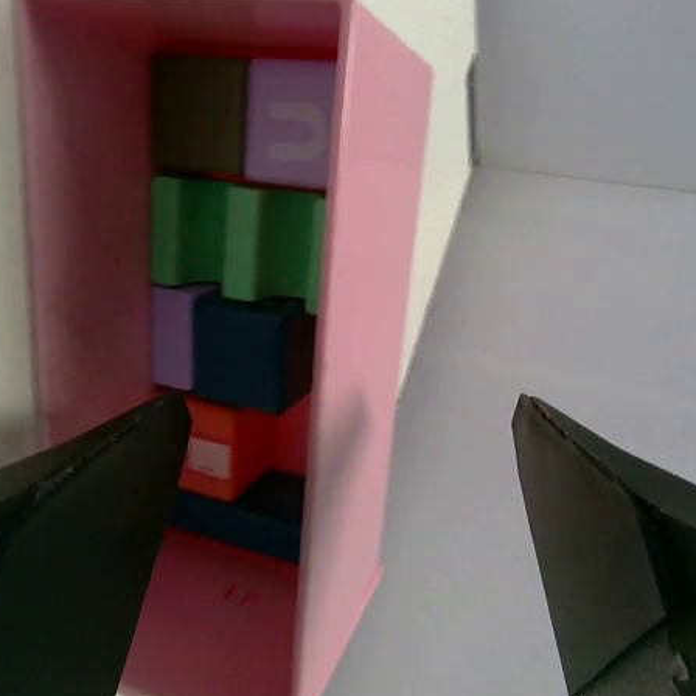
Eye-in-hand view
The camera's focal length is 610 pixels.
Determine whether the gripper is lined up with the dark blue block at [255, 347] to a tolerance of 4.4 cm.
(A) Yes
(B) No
(A) Yes
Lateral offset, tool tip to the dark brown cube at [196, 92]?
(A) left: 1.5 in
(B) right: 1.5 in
(A) left: 1.5 in
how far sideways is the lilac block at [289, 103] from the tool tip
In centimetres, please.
Left: 1.4 cm
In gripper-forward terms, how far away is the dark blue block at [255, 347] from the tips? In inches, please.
0.8 in
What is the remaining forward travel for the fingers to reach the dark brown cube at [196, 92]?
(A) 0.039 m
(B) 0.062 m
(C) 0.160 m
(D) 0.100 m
(B) 0.062 m
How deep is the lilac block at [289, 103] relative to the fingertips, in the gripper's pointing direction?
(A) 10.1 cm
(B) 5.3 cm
(B) 5.3 cm
